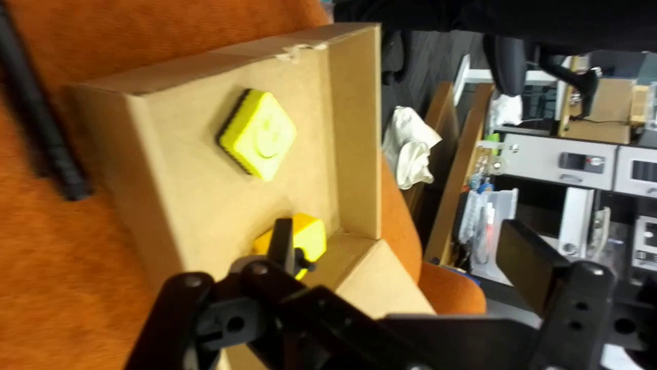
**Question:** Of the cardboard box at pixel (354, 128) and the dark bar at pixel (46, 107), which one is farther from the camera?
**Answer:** The cardboard box.

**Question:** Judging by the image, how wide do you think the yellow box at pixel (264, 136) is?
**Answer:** Roughly 5.3 centimeters.

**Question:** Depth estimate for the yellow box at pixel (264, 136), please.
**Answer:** Roughly 28.2 centimeters.

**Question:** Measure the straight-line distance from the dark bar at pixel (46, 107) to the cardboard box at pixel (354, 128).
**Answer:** Roughly 26.8 centimeters.

